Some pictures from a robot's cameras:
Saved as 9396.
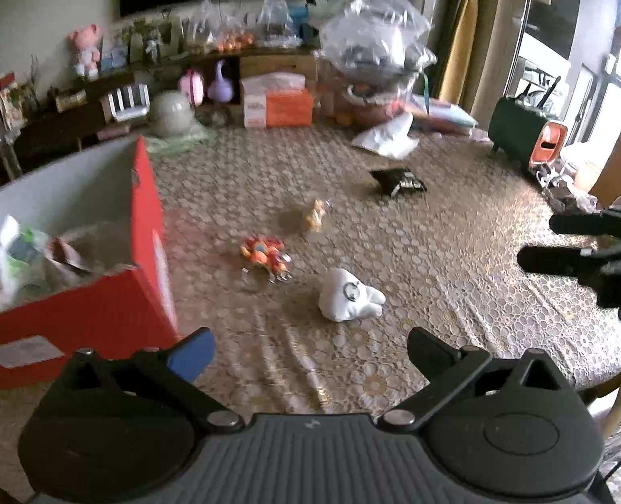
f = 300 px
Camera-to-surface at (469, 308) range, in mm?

279

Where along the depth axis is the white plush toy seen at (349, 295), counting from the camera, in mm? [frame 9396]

248

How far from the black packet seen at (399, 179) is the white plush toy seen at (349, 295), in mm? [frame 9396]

220

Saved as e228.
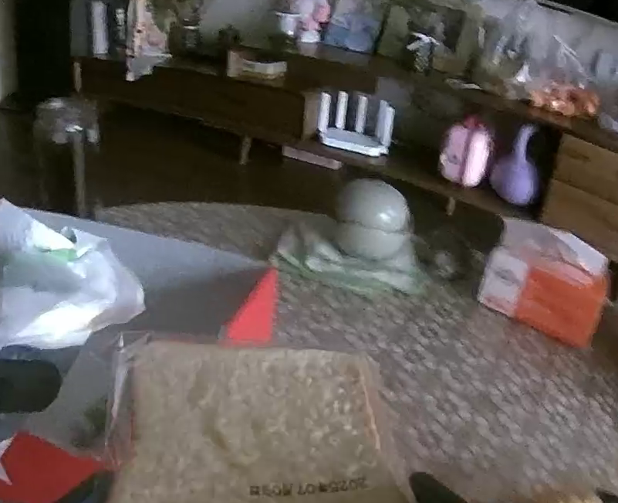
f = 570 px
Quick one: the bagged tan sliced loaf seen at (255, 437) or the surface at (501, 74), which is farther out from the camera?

surface at (501, 74)

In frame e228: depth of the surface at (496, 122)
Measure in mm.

1767

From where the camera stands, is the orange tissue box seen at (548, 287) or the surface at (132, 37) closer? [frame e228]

orange tissue box seen at (548, 287)

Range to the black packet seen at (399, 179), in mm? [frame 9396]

395

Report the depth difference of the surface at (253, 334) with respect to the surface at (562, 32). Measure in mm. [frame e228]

-1272

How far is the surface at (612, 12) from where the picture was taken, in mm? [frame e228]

1530

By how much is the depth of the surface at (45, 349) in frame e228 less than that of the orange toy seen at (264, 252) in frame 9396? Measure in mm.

112

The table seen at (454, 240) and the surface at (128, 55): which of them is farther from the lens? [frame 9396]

surface at (128, 55)

